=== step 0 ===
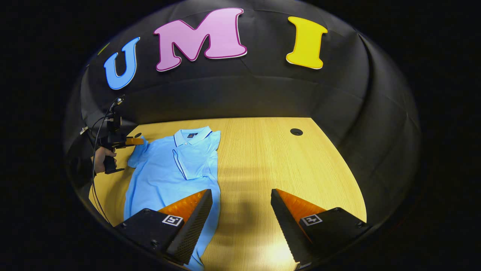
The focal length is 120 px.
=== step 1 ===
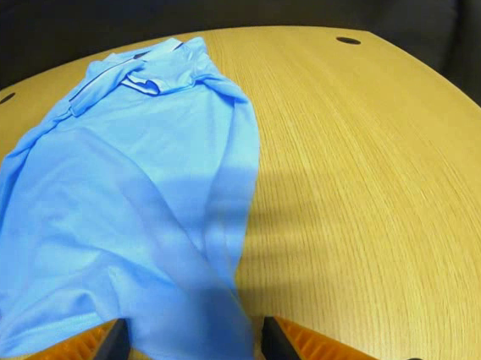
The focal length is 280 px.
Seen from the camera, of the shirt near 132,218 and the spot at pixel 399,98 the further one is the spot at pixel 399,98.
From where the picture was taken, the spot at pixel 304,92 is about 31 centimeters away.
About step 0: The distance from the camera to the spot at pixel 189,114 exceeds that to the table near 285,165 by 25 centimeters.
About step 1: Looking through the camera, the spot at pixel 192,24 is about 56 centimeters away.
